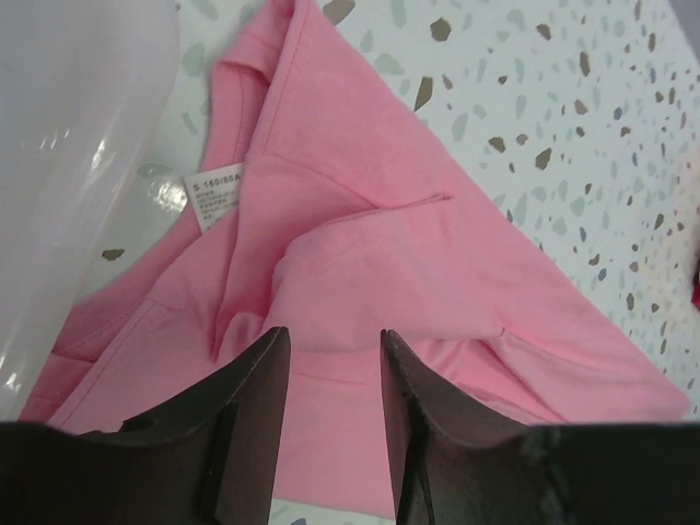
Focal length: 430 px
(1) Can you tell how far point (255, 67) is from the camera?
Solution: Point (255, 67) sits about 0.208 m away.
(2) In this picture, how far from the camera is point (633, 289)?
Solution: The camera is 0.458 m from point (633, 289).
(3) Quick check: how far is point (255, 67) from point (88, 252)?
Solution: Best guess: 0.116 m.
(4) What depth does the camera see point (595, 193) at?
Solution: The depth is 0.399 m.
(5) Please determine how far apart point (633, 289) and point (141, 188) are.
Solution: Approximately 0.483 m.
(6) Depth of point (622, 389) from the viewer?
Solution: Approximately 0.464 m.
